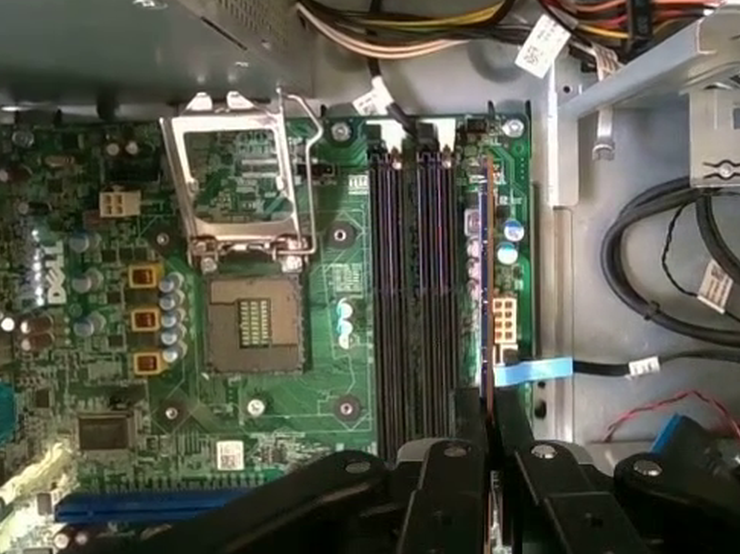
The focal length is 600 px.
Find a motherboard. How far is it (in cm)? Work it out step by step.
Position in the image: (175, 381)
Edge pixels: (12, 351), (531, 333)
Size in pixels = sqrt((531 - 12)^2 + (351 - 333)^2) = 519 px
True size: about 22.1 cm
Depth = focal length * true size / size in pixels = 600 * 22.1 / 519 = 25.5 cm
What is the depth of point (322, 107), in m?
0.259
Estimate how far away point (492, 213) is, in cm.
25.2
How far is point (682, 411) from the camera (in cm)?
27.4
